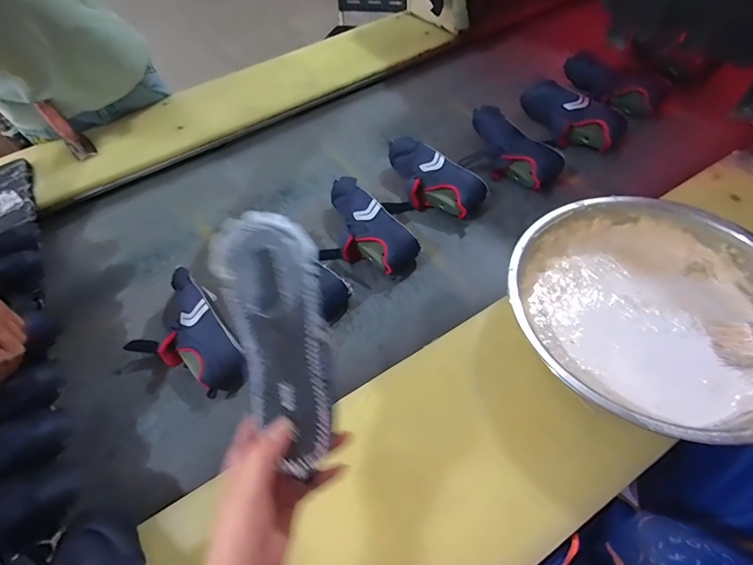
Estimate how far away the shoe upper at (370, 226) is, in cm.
73.4
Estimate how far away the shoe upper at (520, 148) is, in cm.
84.2
